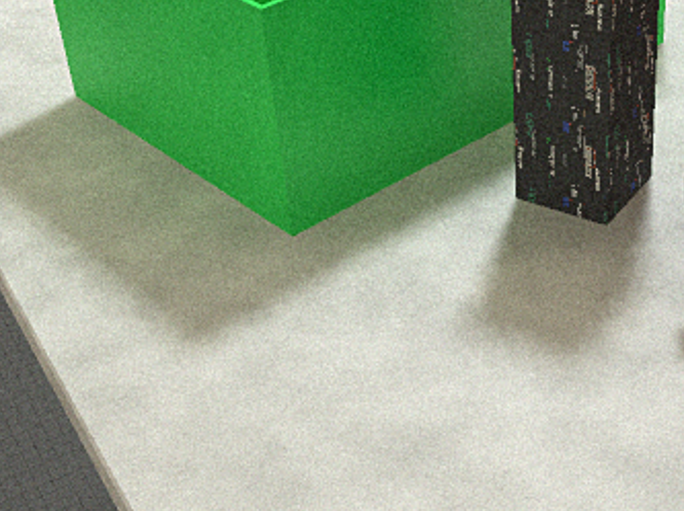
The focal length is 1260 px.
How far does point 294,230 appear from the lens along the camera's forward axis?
2.841 ft

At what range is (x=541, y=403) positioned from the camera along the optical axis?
0.71 m

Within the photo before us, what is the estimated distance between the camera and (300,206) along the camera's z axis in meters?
0.86

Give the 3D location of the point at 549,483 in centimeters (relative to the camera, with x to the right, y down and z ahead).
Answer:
(10.8, 11.9, 65.8)

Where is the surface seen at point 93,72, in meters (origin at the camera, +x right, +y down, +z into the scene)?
(-0.197, -0.146, 1.017)

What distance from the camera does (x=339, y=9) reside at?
809 millimetres

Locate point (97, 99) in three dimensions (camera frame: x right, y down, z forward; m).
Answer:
(-0.196, -0.127, 1.034)

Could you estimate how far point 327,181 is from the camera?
2.842 feet

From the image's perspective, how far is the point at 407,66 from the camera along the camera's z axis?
2.852 ft

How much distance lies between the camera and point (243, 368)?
0.76 m

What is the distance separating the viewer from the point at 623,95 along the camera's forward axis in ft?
2.62

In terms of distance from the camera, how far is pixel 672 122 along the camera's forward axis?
0.94 metres
